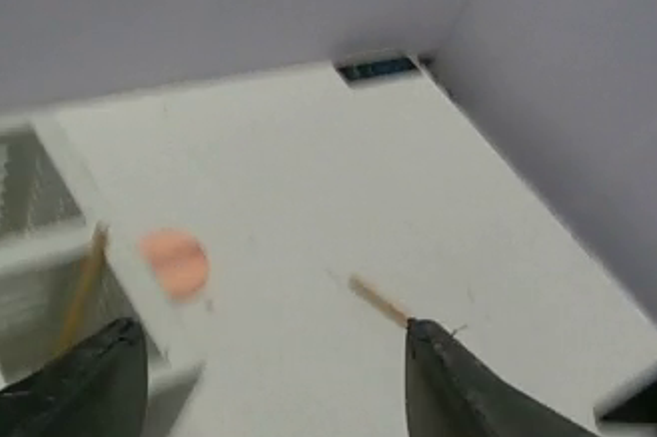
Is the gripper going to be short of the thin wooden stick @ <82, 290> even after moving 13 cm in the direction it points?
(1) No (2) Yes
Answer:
2
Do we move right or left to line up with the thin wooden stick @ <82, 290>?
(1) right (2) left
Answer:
2
